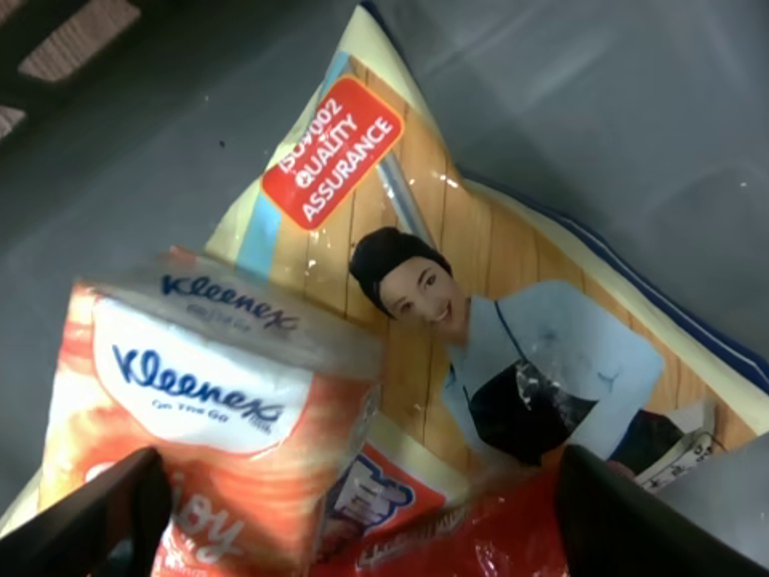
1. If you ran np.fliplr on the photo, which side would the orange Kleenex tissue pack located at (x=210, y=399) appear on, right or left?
right
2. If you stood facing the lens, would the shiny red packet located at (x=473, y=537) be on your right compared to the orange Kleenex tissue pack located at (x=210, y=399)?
no
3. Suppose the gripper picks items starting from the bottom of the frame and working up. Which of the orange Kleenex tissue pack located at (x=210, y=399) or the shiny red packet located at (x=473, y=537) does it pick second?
the orange Kleenex tissue pack
